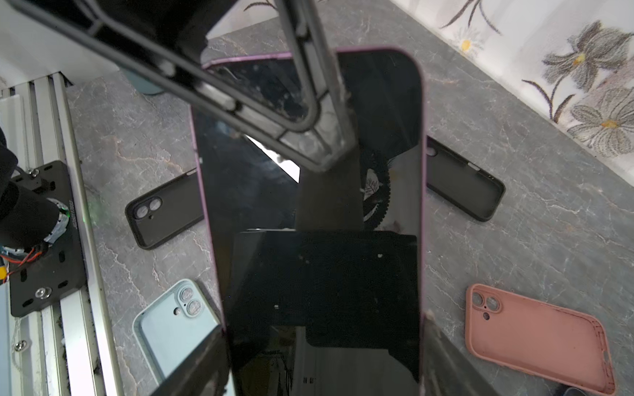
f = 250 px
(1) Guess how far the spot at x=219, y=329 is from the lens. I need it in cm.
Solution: 8.6cm
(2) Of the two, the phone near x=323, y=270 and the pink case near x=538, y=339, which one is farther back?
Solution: The pink case
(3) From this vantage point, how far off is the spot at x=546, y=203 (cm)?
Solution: 35.2cm
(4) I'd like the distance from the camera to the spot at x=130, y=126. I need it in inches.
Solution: 16.5in
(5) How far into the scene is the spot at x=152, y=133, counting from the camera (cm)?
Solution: 41.3cm
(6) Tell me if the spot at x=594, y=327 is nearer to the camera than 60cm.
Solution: Yes
